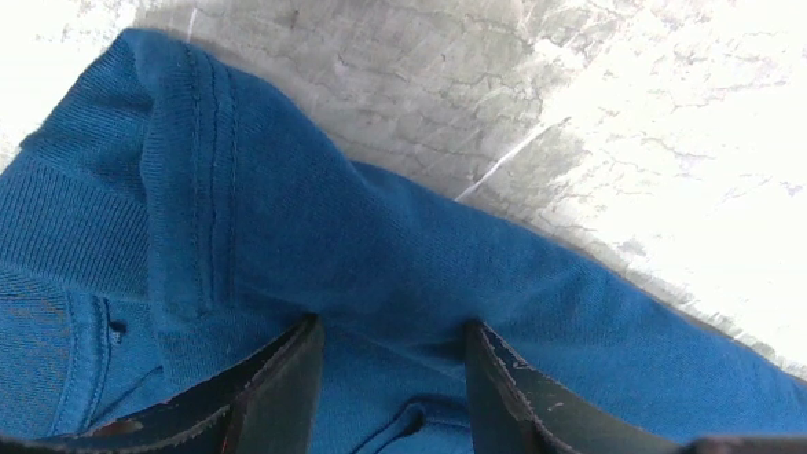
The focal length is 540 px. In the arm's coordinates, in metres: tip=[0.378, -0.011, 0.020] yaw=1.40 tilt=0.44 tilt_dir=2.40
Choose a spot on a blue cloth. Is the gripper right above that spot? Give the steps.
Blue cloth: at (175, 215)
Where the gripper would land: (391, 331)
Offset right in the image ≈ -0.047 m
Offset up in the image ≈ 0.044 m
Image right, in the arm's axes = (cos(yaw), sin(yaw)) = (cos(1.40), sin(1.40)) = (0.170, 0.985)
Image up, in the arm's axes = (-sin(yaw), cos(yaw)) = (-0.985, 0.170)
Move = offset right * image right + offset up * image up = -0.047 * (0.170, 0.985) + 0.044 * (-0.985, 0.170) = (-0.051, -0.039) m
New position = tip + move = (0.378, -0.011) + (-0.051, -0.039) = (0.327, -0.050) m
Distance to move = sqrt((-0.051)^2 + (-0.039)^2) = 0.064 m
Lined up (within 0.02 m)? 0.064 >= 0.02, so no
